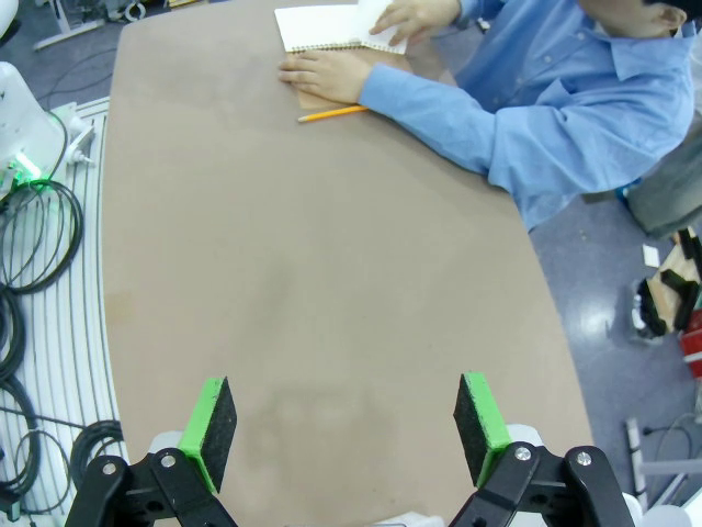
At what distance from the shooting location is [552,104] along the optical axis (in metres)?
0.513

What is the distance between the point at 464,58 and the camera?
1.918 metres

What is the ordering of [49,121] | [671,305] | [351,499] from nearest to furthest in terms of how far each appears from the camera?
1. [351,499]
2. [49,121]
3. [671,305]

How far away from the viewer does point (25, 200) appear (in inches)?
23.24

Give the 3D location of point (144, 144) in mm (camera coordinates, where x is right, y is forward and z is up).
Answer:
(-306, 515, 190)

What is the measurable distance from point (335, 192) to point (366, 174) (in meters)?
0.056

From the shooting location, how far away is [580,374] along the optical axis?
1.451 meters

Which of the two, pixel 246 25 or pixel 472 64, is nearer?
pixel 246 25

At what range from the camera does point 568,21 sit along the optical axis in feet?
1.475

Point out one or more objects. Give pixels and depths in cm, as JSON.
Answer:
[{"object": "open spiral notebook", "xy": [318, 26], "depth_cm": 63.9}, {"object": "orange pencil", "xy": [331, 113], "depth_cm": 56.6}]

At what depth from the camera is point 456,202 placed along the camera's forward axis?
553 mm

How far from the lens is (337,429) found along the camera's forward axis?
43.2cm

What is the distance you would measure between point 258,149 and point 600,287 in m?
1.690

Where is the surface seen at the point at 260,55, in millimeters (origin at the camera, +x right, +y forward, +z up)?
(-154, 600, 371)

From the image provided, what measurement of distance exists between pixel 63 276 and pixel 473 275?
2.200 ft

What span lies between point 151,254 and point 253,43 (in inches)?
16.36

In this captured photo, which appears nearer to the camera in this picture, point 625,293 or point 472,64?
point 472,64

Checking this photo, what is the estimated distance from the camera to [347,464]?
1.379 feet
